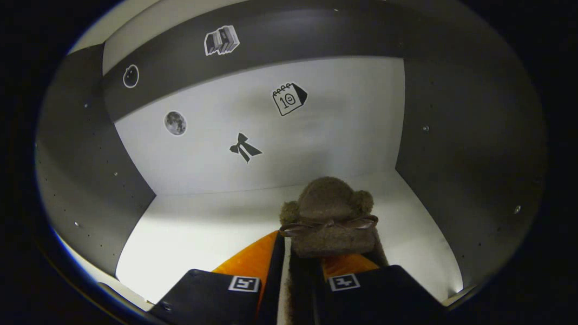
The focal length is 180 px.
Query: Depth estimate for the spot at (324, 265), please. Roughly is fine. Tell me briefly.
Result: About 9 centimetres from the camera.
Query: What's the camera's distance to the fuzzy brown shoe near (329, 216)? Roughly is fine. Tell me briefly.
Result: About 12 centimetres.
Query: Along the viewing direction, how far away is the spot at (214, 192)? Roughly is fine. Tell me briefly.
Result: Roughly 30 centimetres.
Query: Which lies at a shorter distance from the camera: the spot at (256, 181) or the spot at (251, 253)? Tell me briefly.
Result: The nearer one is the spot at (251, 253).
